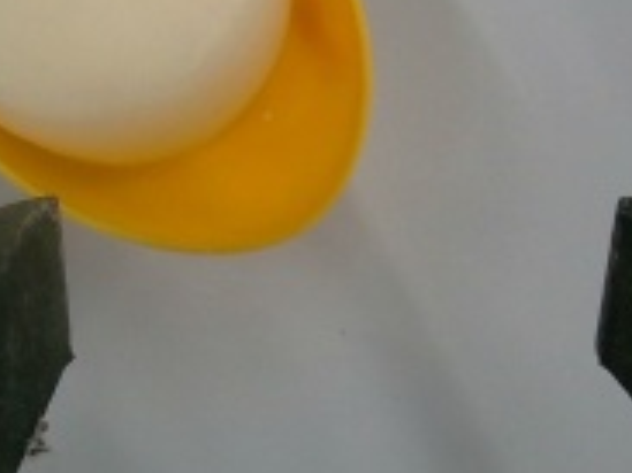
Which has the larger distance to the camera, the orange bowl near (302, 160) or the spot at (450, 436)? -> the spot at (450, 436)
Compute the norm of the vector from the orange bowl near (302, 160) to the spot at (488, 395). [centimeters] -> about 7.3 cm
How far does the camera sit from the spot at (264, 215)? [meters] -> about 0.128 m
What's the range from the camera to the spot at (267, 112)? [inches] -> about 5.7 in
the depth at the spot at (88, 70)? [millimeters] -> about 119 mm
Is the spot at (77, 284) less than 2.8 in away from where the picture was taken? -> no
